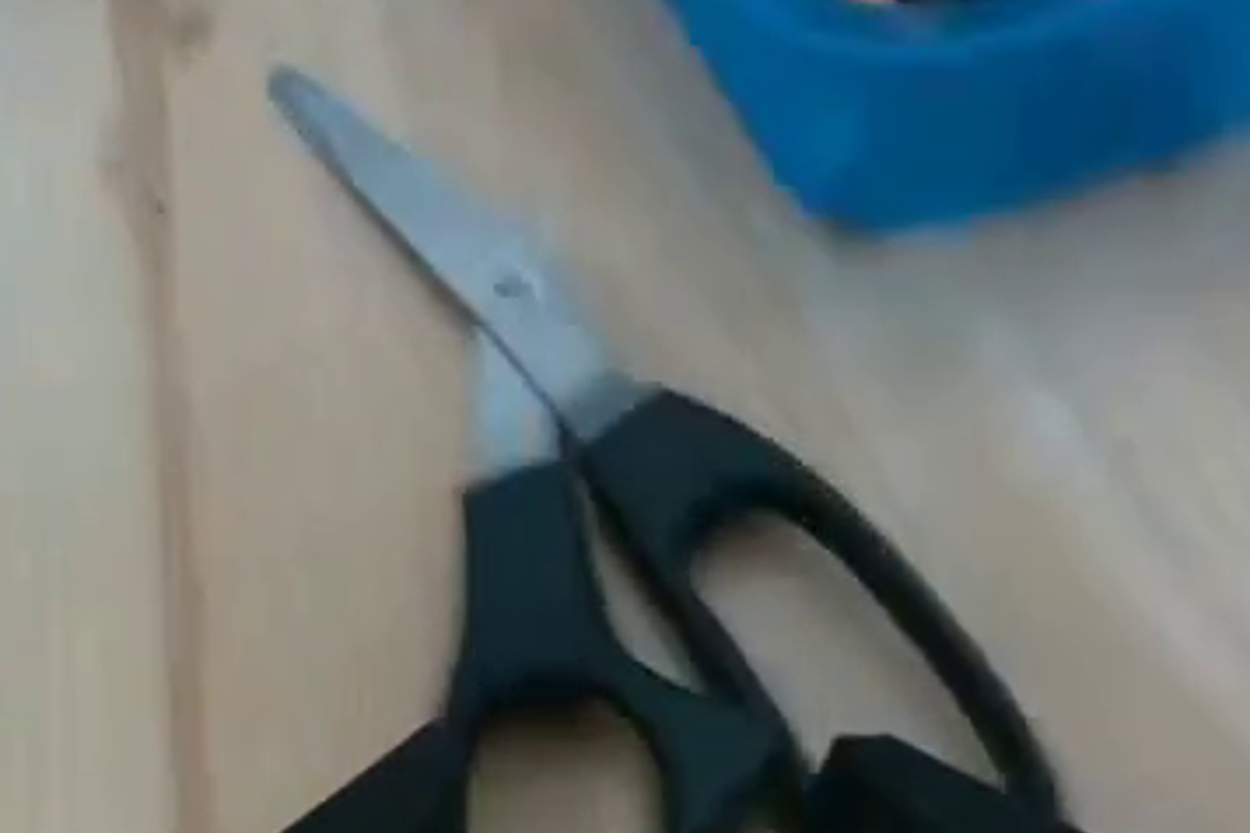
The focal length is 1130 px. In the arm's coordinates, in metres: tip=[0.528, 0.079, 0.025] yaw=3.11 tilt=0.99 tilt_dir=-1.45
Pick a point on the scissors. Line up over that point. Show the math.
Scissors: at (681, 474)
Spot straight below the gripper: (659, 815)
Offset right in the picture ≈ 0.006 m
Offset up in the picture ≈ 0.046 m
Picture right, in the arm's axes = (cos(yaw), sin(yaw)) = (cos(3.11), sin(3.11)) = (-1.000, 0.032)
Picture up, in the arm's axes = (-sin(yaw), cos(yaw)) = (-0.032, -1.000)
Move = offset right × picture right + offset up × picture up = 0.006 × (-1.000, 0.032) + 0.046 × (-0.032, -1.000) = (-0.007, -0.046) m
Goal = tip + move = (0.528, 0.079) + (-0.007, -0.046) = (0.521, 0.033) m
Length of the move = √((-0.007)² + (-0.046)²) = 0.047 m
Lined up already (within 0.02 m)? 0.047 ≥ 0.02, so no
